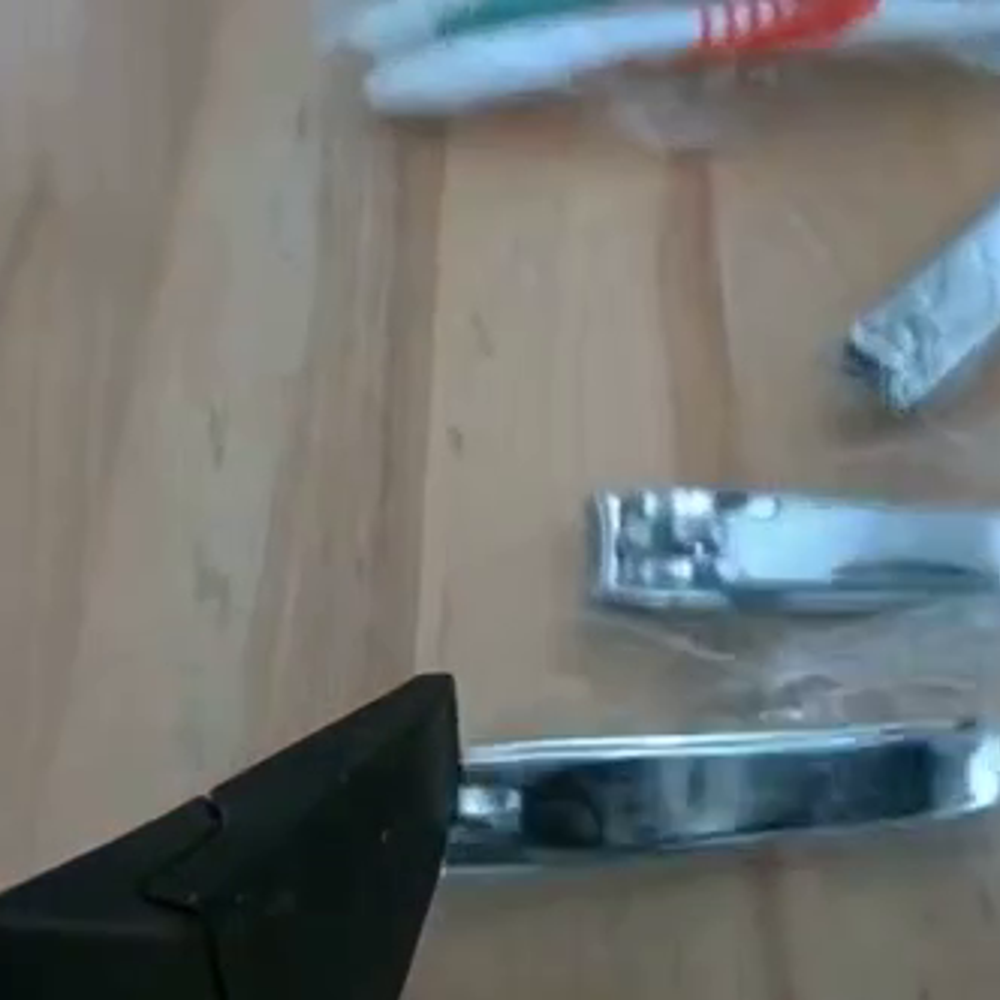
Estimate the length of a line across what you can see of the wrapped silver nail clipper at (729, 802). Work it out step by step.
Physical size ≈ 1.3 cm
Endpoints: (723, 732), (733, 843)
Apparent size = √((733 − 723)² + (843 − 732)²) = 111 px
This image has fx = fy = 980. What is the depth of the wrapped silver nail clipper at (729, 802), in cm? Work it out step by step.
Distance from the camera = focal length × physical size ÷ apparent size = 980 × 1.3 ÷ 111 = 11.5 cm
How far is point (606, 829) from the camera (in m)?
0.111
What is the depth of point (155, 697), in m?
0.120
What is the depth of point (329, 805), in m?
0.074
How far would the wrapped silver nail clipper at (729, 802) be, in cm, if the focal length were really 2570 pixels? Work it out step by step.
Distance from the camera = focal length × physical size ÷ apparent size = 2570 × 1.3 ÷ 111 = 30.1 cm
